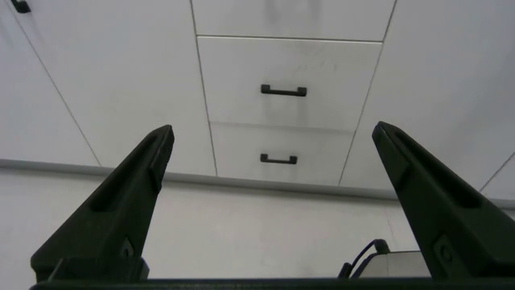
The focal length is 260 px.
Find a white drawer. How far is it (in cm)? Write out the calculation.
Location: (326, 67)
Edge pixels: (203, 80), (367, 87)
Span in pixels = √((367 − 203)² + (87 − 80)²) = 164 px
Actual span ≈ 35.8 cm
Distance from the camera = focal length × actual span ÷ span in pixels = 260 × 35.8 ÷ 164 = 56.8 cm
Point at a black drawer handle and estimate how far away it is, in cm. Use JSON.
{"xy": [301, 93], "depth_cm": 56.6}
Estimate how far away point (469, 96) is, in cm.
55.4
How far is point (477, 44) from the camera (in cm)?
48.8
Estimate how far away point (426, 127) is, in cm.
61.3
